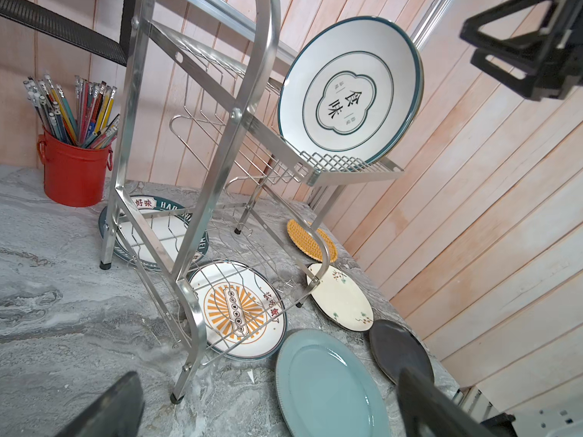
(1) Can you tell me the distance from the gripper's fingers to the dish rack at <235, 114>, in metres? Roughly is fine.
Solution: Around 0.17 metres.
(2) side-to-side offset of the blue-grey plate at <330, 396> from fingertips
I need it in metres. Roughly is fine.
Solution: 0.11 metres to the right.
(3) State the lateral offset of the sunburst plate at <235, 313> with respect to the gripper tips. I need it in metres. Roughly is fine.
Solution: 0.06 metres to the left.
(4) How far in the gripper's pointing direction does the sunburst plate at <235, 313> lie beyond the fingertips, in metres? Roughly is fine.
Solution: Around 0.30 metres.
